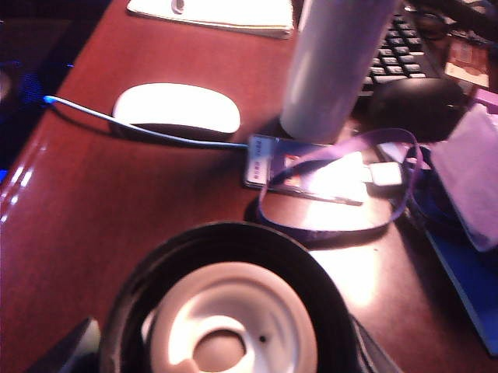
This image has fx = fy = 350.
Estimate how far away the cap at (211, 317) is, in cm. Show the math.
Physical size ≈ 4.0 cm
Endpoints: (152, 317), (309, 317)
Apparent size = 309 - 152 = 157 px
Depth = focal length × physical size / apparent size = 350 × 4.0 / 157 = 8.9 cm
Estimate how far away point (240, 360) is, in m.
0.089
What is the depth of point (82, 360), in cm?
8.6
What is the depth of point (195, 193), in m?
0.283
